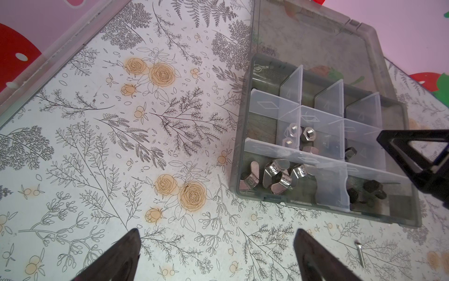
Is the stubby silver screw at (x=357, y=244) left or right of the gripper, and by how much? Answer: 23 cm to the right
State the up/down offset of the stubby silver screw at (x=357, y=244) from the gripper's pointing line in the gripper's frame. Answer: 16 cm down
